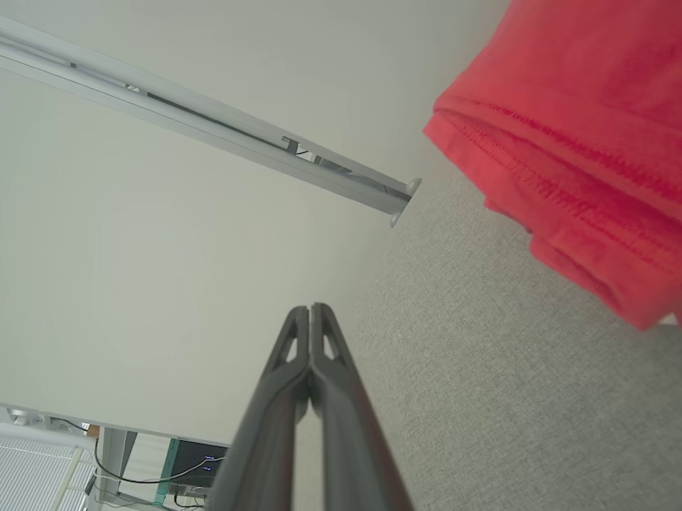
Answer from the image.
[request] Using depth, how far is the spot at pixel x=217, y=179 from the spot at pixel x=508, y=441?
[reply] Approximately 64.1 cm.
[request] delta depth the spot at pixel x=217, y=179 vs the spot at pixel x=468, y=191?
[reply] Approximately 37.4 cm.
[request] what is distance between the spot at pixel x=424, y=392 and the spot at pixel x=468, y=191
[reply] Approximately 16.3 cm.
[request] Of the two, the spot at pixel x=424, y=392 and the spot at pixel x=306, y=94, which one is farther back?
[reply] The spot at pixel x=306, y=94.
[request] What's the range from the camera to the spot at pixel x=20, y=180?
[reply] Approximately 63.3 cm.
